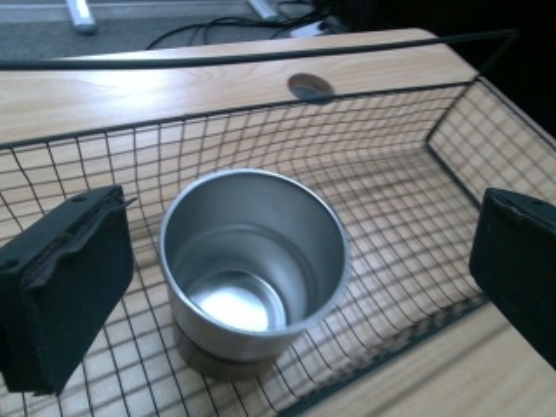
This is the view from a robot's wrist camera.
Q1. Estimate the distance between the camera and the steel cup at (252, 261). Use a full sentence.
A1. The depth of the steel cup at (252, 261) is 8.4 in.

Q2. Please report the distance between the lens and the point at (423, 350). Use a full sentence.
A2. The depth at the point at (423, 350) is 9.3 in.

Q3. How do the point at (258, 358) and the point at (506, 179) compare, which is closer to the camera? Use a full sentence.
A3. Between the point at (258, 358) and the point at (506, 179), the one that comes first in depth is the point at (258, 358).

